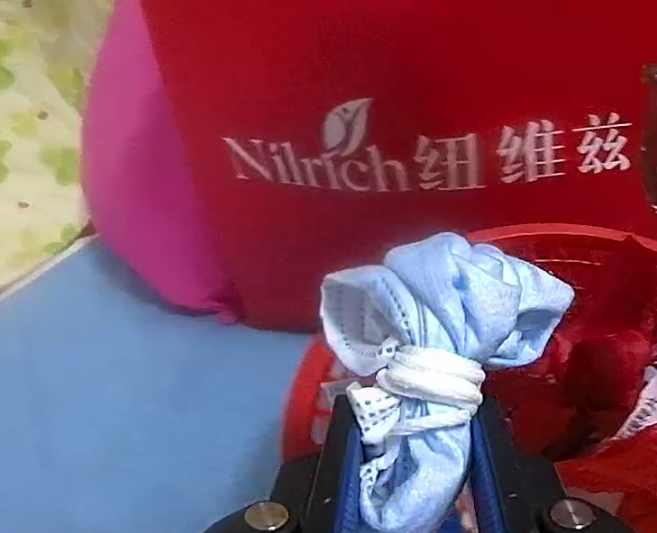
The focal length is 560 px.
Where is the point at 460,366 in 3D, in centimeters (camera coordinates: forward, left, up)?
(11.2, -2.7, -2.1)

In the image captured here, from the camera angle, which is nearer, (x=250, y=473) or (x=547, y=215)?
(x=547, y=215)

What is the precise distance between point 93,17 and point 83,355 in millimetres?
525

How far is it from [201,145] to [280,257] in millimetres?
103

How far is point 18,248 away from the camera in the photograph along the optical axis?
2.630ft

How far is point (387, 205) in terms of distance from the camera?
0.336 meters

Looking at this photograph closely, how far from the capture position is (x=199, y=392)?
1.466 ft

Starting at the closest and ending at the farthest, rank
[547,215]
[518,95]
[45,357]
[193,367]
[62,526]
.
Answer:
[518,95] → [547,215] → [62,526] → [193,367] → [45,357]

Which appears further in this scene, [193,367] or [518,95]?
[193,367]

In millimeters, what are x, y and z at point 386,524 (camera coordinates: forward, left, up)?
(104, -10, -52)

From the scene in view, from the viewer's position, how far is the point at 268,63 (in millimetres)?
298

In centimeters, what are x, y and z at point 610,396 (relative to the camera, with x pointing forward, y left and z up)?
(23.9, -13.5, -6.4)

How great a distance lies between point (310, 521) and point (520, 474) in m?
0.036

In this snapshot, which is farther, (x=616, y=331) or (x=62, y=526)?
(x=62, y=526)

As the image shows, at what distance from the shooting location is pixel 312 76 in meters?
0.291

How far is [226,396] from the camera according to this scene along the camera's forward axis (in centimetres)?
43.7

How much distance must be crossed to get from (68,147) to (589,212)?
33.59 inches

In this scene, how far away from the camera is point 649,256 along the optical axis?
26.1cm

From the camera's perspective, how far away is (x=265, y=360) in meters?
0.462

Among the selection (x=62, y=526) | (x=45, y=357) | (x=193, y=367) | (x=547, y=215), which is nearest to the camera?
(x=547, y=215)

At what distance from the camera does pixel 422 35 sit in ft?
0.836

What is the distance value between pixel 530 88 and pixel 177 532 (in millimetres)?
352

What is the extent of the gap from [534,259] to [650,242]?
0.066 metres
